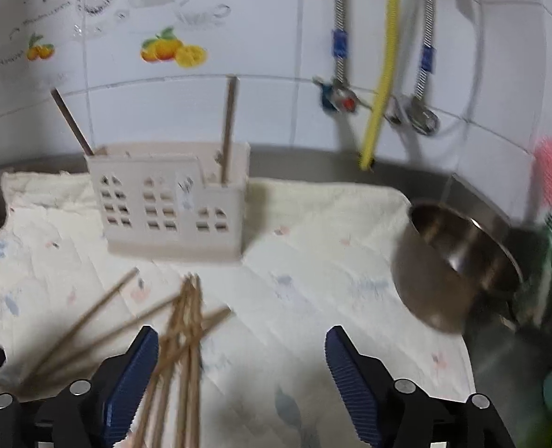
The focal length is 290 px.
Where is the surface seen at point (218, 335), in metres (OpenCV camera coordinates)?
(-0.056, 0.110, 0.264)

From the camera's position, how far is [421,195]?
475 millimetres

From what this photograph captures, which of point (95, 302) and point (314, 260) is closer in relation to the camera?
point (95, 302)

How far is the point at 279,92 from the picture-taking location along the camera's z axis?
402mm

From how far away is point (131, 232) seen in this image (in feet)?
1.092

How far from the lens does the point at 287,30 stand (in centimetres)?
35.0

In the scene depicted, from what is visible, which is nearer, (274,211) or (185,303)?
(185,303)

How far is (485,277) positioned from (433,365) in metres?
0.184

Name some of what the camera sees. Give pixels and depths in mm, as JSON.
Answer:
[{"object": "pale cloth", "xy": [334, 238], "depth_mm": 435}]

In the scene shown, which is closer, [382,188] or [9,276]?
[9,276]

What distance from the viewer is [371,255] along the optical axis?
41.0cm

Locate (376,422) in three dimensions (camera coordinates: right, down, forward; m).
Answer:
(0.030, 0.052, 0.061)

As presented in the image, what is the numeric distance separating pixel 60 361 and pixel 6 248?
27.5 cm

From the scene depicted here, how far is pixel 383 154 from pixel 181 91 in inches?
13.33

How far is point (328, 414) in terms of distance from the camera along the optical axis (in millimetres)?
201

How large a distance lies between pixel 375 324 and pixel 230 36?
0.422m

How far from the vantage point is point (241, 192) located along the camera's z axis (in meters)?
0.319

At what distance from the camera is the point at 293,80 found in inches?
15.45
